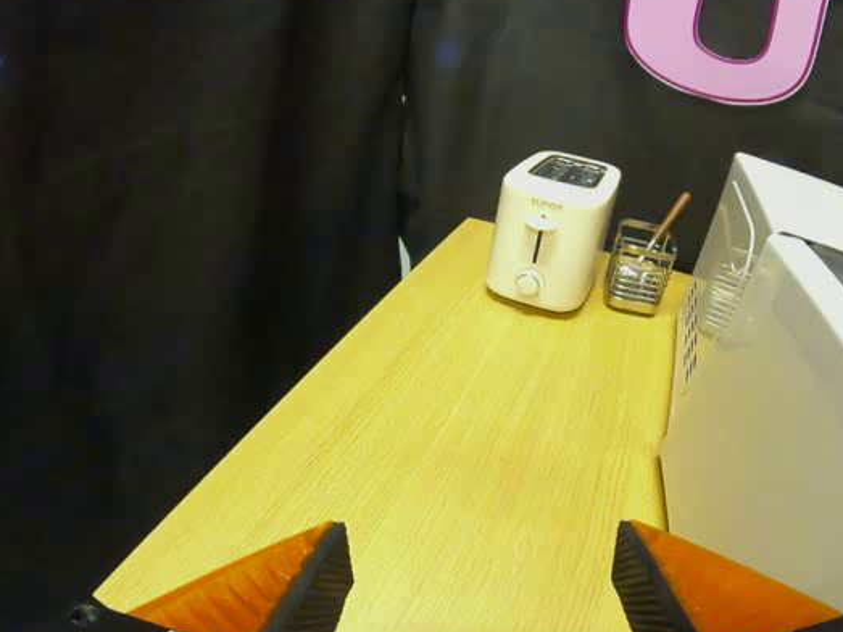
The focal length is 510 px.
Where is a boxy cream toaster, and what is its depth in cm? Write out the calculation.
Pixel: (555, 208)
Edges: (495, 217), (602, 242)
Size in the image = sqrt((602 - 495)^2 + (242 - 217)^2) = 110 px
True size ≈ 12.2 cm
Distance = focal length * true size / size in the image = 510 * 12.2 / 110 = 56.6 cm
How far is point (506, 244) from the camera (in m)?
0.570
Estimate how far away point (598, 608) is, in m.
0.284
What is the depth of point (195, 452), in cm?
54.9
